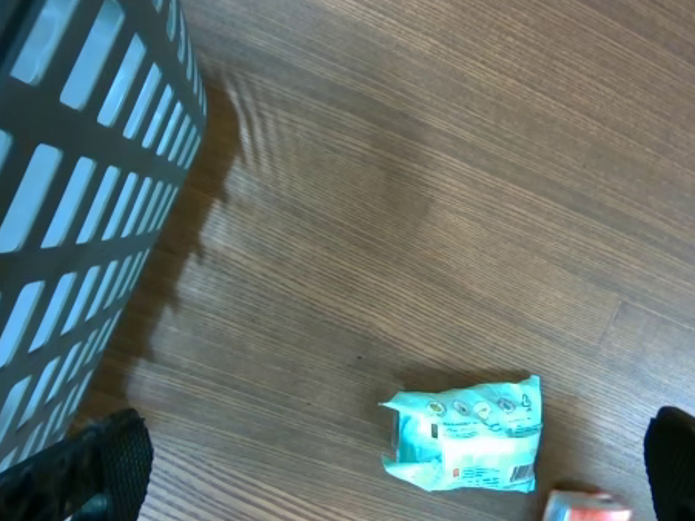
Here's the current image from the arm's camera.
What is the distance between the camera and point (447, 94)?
About 13.3 in from the camera.
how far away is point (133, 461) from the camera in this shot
The camera is 3.8 in from point (133, 461).
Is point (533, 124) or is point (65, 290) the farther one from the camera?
Point (533, 124) is more distant.
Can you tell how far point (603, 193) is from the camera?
I'd estimate 13.6 in.
